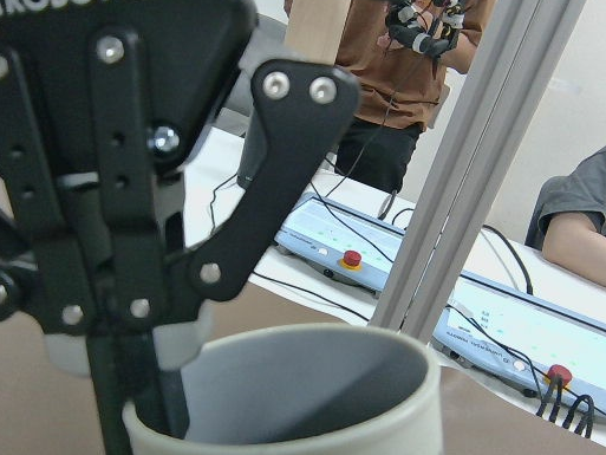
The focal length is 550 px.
* **camera-to-point x=71, y=73 distance (inches):** 4.8
* **depth of the cup near x=300, y=443 (inches):** 4.2
* **3D distance between the cup near x=300, y=443 and point x=536, y=382 (inches):** 26.6
* **depth reading for point x=47, y=306 (inches):** 5.4
* **point x=388, y=281 camera distance (inches):** 21.9
* **estimated depth of point x=187, y=283 (inches):** 5.3
* **camera range to point x=220, y=194 (inches):** 42.5
